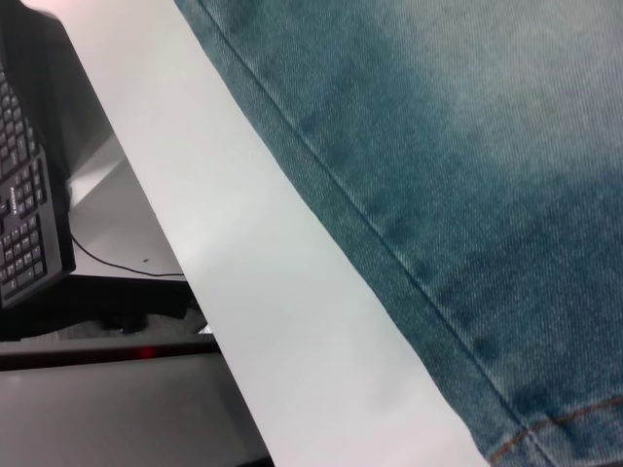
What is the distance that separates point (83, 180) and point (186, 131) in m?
0.430

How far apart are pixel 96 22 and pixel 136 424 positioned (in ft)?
1.166

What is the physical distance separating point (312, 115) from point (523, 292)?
4.61 inches

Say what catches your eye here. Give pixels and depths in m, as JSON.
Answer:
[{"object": "keyboard", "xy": [24, 186], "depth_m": 0.721}]

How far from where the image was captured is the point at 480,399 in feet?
0.677

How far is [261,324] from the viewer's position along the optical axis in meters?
0.270

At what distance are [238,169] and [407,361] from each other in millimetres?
124

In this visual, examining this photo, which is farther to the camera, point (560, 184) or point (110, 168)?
point (110, 168)

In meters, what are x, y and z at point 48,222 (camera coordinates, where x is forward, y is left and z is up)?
(0.689, 0.312, 0.015)

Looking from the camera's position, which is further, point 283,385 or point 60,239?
point 60,239

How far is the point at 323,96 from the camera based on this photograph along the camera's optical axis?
0.258m

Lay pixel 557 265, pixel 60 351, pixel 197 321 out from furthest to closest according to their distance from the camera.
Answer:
1. pixel 197 321
2. pixel 60 351
3. pixel 557 265

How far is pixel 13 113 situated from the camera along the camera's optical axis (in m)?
0.749

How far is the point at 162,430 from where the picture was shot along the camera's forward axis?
558 mm

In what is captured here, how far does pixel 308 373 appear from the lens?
25.3 centimetres

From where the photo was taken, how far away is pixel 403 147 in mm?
235

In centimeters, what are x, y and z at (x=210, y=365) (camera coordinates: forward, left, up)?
(69.2, 12.6, -15.3)

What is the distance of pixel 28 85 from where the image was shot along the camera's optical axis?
662 millimetres
